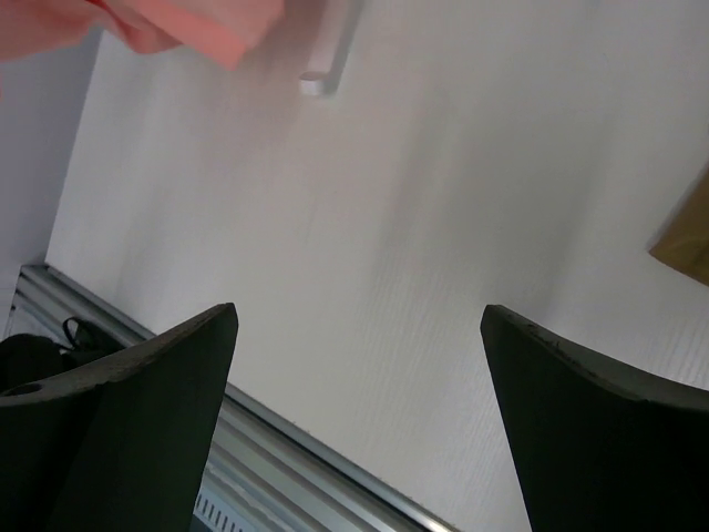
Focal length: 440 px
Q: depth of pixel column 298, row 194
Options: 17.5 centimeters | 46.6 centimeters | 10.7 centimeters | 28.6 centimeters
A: 46.6 centimeters
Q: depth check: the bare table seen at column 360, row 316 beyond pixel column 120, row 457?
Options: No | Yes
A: Yes
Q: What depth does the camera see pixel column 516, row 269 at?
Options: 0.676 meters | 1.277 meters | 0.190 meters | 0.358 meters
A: 0.358 meters
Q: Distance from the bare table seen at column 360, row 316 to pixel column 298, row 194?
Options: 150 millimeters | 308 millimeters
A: 150 millimeters
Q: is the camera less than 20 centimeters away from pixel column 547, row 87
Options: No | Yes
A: No
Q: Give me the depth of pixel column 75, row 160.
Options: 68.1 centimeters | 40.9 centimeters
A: 68.1 centimeters
